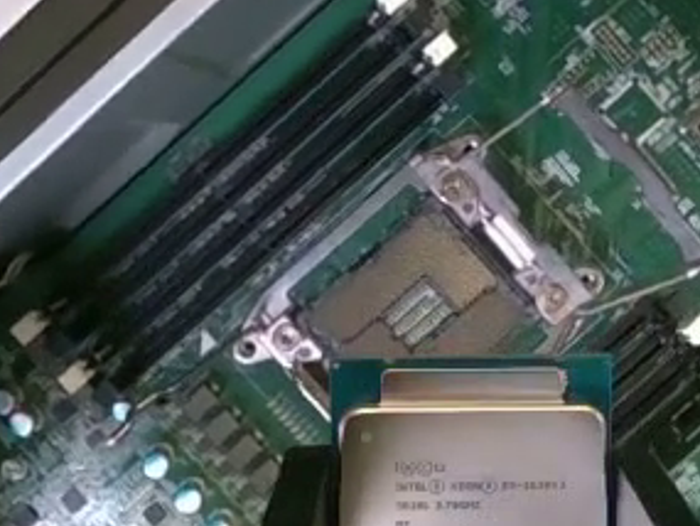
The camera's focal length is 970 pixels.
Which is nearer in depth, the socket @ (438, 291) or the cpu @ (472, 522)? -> the cpu
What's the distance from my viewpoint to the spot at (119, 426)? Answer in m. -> Approximately 0.320 m.
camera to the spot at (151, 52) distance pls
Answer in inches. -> Close to 6.0 in.
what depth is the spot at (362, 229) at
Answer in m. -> The camera is 0.306 m from the spot at (362, 229).
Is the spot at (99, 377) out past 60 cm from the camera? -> no
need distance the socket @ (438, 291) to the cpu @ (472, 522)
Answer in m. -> Roughly 0.166 m in a straight line.
